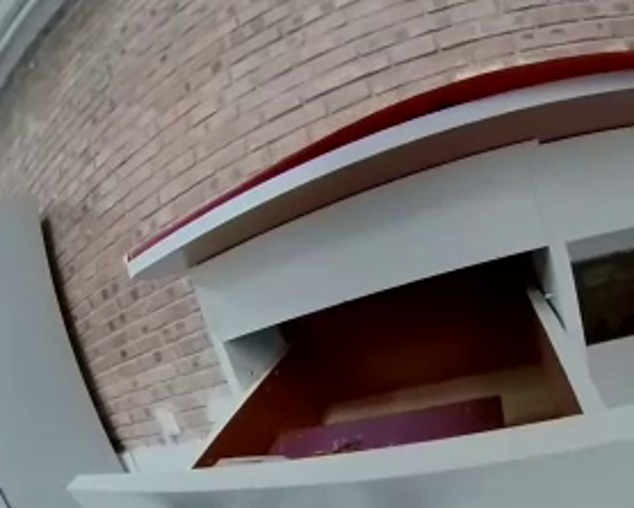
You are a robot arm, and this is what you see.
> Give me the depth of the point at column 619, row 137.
20.3 centimeters
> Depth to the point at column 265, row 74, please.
100.4 centimeters
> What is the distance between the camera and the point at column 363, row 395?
38.5 centimeters
